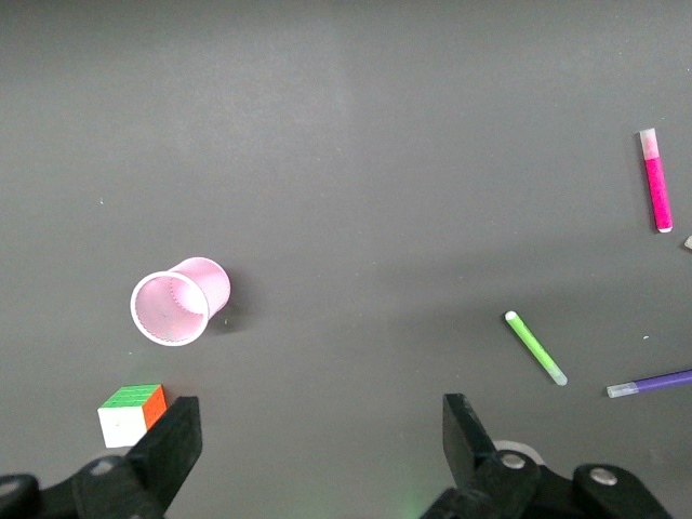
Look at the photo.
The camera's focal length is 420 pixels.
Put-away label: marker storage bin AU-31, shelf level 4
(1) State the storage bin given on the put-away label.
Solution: Bin AU-31
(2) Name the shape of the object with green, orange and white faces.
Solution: A cube
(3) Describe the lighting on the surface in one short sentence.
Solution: The lighting is soft and fairly dim, with faint shadows.
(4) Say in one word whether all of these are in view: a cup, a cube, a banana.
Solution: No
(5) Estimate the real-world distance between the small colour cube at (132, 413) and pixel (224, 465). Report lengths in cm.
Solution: About 16.9 cm.
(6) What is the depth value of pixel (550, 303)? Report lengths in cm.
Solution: It's roughly 56.5 cm from the lens.
